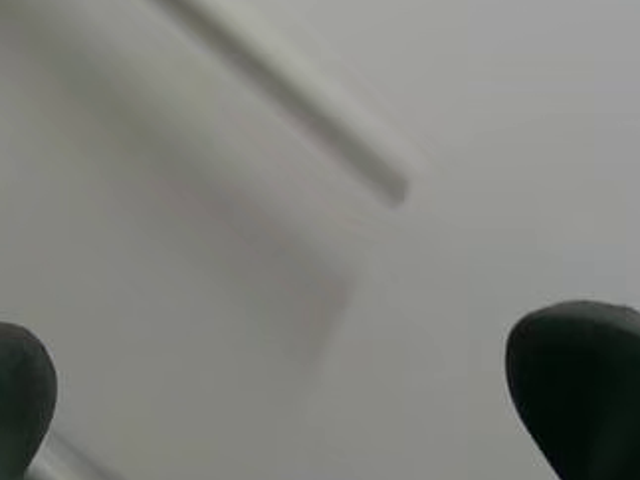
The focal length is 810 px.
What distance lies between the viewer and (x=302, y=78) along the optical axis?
587 mm

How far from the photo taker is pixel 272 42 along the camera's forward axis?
1.945 feet

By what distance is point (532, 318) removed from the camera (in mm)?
103

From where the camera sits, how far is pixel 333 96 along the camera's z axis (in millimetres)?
607

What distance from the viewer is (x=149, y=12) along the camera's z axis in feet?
2.035

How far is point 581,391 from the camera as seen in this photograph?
0.302ft

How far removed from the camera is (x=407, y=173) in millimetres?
632
